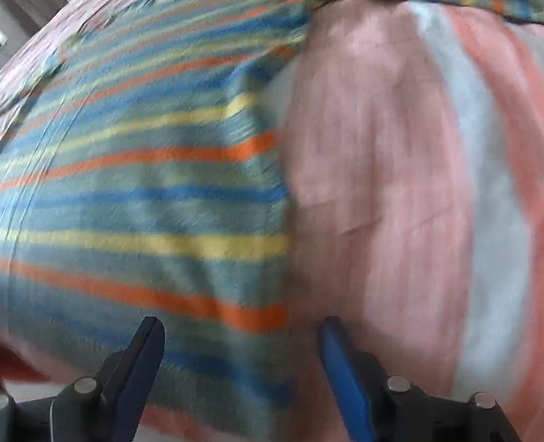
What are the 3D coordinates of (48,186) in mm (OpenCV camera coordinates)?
(-172, -30, 198)

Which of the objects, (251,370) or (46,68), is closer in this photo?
(251,370)

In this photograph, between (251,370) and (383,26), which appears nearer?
(251,370)

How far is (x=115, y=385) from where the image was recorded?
0.217ft

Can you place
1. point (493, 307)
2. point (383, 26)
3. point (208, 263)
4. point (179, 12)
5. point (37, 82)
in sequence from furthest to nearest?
point (37, 82), point (179, 12), point (383, 26), point (208, 263), point (493, 307)

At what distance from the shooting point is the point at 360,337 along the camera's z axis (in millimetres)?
109

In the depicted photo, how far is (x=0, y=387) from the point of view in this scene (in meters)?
0.306

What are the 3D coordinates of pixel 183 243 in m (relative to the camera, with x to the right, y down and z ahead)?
(-0.040, 0.010, 0.138)

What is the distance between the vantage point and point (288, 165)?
0.480ft

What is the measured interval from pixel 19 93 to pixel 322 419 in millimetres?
672

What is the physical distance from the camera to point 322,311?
11.7 centimetres

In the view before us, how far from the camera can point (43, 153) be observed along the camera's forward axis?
0.226m

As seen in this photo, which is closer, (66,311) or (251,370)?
(251,370)

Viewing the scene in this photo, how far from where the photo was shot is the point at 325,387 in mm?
105

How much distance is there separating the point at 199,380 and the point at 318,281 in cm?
6.4

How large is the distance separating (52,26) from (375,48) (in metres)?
1.160

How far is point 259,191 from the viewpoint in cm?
14.0

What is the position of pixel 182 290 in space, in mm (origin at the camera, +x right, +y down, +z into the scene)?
(-39, 30, 131)

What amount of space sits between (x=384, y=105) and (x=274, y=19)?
0.128 metres

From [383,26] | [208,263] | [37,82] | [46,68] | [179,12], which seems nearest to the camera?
[208,263]

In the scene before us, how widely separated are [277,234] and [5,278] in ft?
0.742

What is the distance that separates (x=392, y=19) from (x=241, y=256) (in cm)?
21.7

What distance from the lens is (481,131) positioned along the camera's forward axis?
0.130 meters
